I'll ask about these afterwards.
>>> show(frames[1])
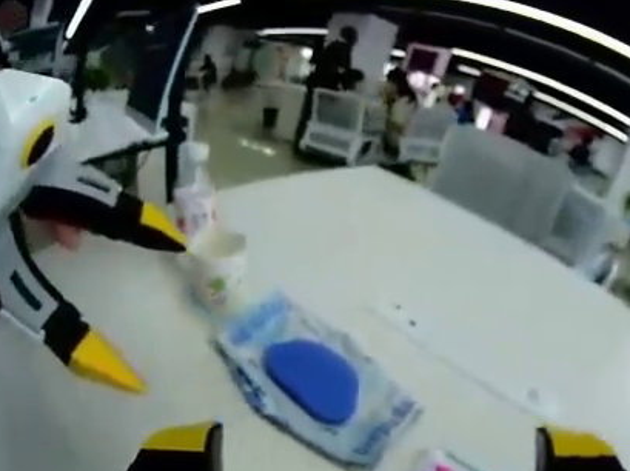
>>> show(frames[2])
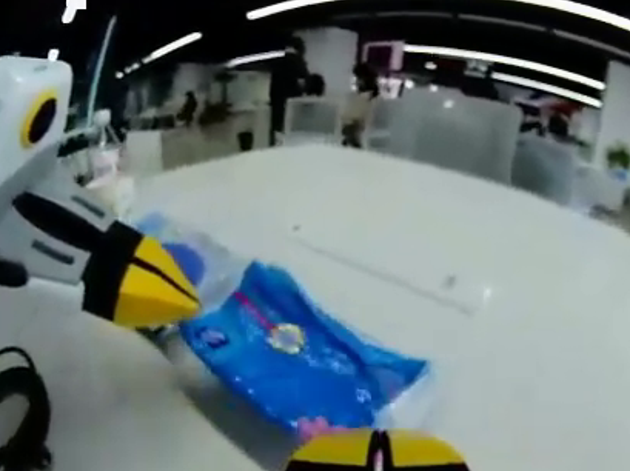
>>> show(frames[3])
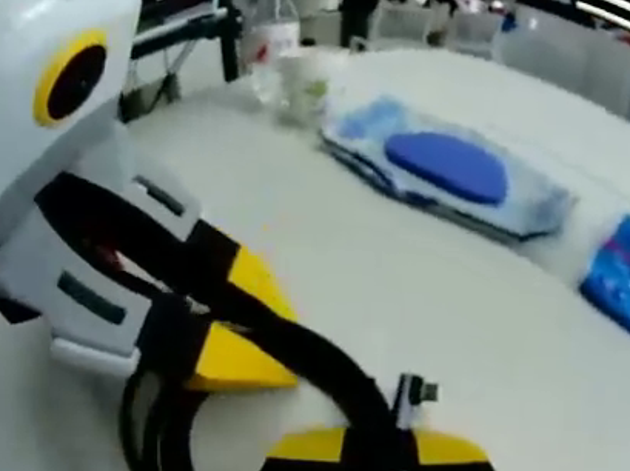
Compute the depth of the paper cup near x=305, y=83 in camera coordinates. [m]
0.31
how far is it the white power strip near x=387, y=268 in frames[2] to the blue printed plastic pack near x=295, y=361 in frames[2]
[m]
0.18
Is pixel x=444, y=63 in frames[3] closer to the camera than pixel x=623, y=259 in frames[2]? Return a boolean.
false
